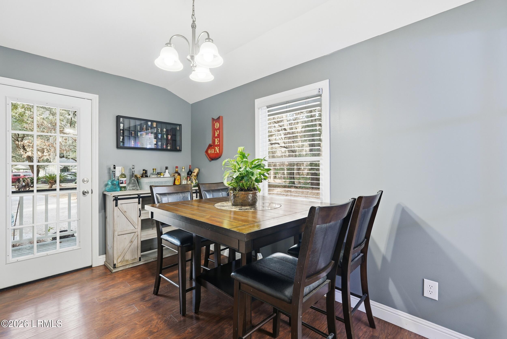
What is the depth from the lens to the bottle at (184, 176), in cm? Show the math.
Edge pixels: (183, 166), (184, 184)
Actual span across the line of sight ≈ 28.0 cm
Apparent span = sqrt((184 - 183)^2 + (184 - 166)^2) = 18 px
Focal length ≈ 230 px
Depth = focal length * actual span / apparent span = 230 * 28.0 / 18 = 357.8 cm
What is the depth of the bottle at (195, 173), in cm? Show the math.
Edge pixels: (196, 167), (192, 181)
Actual span across the line of sight ≈ 24.1 cm
Apparent span = sqrt((196 - 192)^2 + (181 - 167)^2) = 15 px
Depth = focal length * actual span / apparent span = 230 * 24.1 / 15 = 369.5 cm
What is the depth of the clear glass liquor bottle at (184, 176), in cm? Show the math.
Edge pixels: (183, 166), (184, 184)
Actual span across the line of sight ≈ 28.2 cm
Apparent span = sqrt((184 - 183)^2 + (184 - 166)^2) = 18 px
Depth = focal length * actual span / apparent span = 230 * 28.2 / 18 = 360.3 cm
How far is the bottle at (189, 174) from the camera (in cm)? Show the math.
Edge pixels: (191, 164), (187, 183)
Actual span across the line of sight ≈ 31.1 cm
Apparent span = sqrt((191 - 187)^2 + (183 - 164)^2) = 19 px
Depth = focal length * actual span / apparent span = 230 * 31.1 / 19 = 376.5 cm
